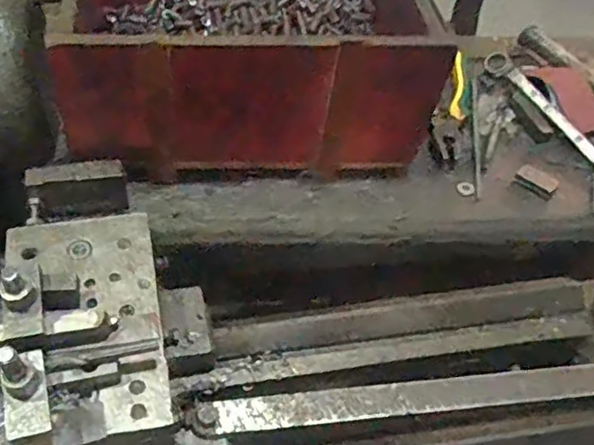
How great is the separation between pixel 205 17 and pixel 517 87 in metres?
0.381

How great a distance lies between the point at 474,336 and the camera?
1.848 ft

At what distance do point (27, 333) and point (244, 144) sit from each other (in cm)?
31.0

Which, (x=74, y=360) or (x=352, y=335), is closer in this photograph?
(x=74, y=360)

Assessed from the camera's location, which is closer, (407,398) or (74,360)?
(74,360)

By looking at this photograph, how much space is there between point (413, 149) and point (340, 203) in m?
0.099

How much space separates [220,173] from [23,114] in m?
0.201

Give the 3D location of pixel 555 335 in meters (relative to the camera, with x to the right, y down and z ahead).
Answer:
(0.227, 0.101, 0.582)

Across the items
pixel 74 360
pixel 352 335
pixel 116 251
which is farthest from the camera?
pixel 352 335

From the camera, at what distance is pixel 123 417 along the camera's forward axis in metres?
0.396

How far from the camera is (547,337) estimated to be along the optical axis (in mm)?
580

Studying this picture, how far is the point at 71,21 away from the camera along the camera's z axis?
20.81 inches

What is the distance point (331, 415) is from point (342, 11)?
42.5cm

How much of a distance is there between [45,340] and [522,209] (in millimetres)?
500

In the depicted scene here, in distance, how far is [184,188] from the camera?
24.31 inches

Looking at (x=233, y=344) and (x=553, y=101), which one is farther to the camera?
(x=553, y=101)

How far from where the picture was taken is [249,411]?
0.457m

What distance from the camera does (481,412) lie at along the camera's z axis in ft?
1.633

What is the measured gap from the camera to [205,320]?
50.6 cm

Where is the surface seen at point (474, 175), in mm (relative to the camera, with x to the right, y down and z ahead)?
(186, -49, 696)

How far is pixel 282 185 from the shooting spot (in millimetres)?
641

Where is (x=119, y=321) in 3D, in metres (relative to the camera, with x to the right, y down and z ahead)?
(-0.128, 0.072, 0.435)

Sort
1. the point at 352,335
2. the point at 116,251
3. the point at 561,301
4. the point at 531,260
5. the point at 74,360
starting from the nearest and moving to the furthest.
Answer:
the point at 74,360 < the point at 116,251 < the point at 352,335 < the point at 561,301 < the point at 531,260
